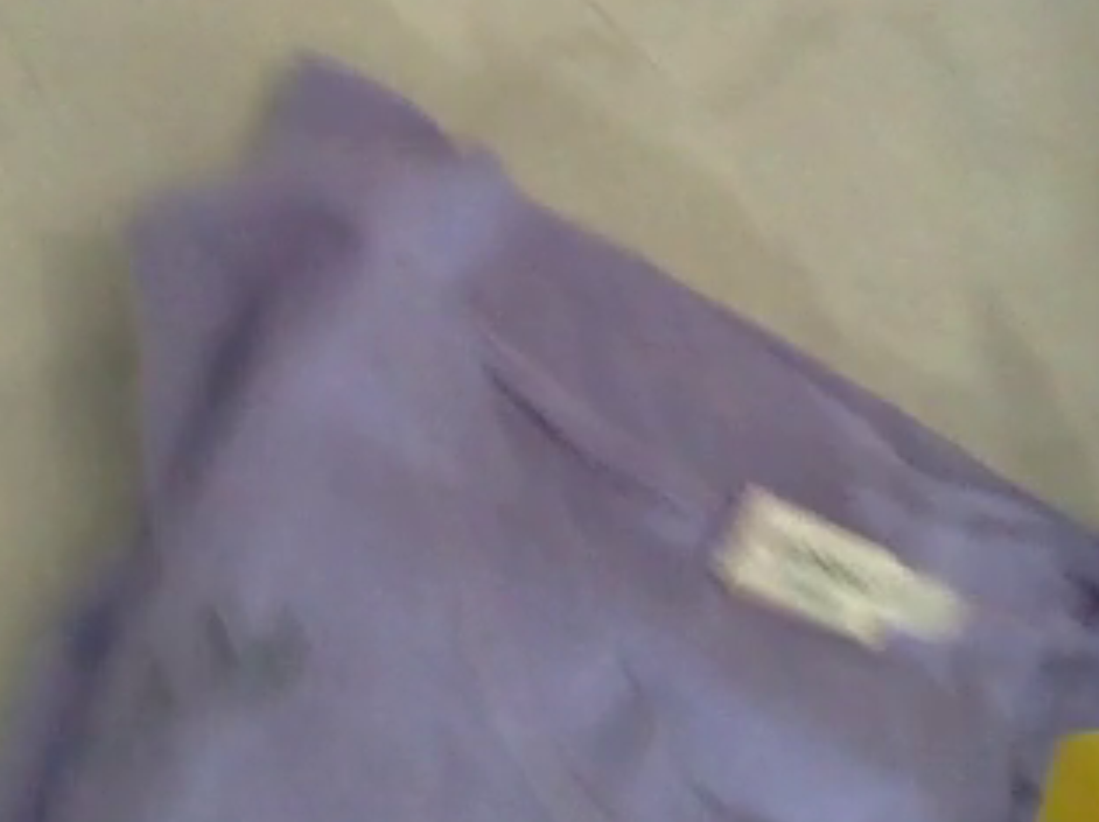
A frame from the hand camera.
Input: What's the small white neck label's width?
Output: about 1.8 centimeters
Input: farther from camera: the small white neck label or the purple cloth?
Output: the small white neck label
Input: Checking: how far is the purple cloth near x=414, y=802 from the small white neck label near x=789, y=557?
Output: about 8.2 centimeters
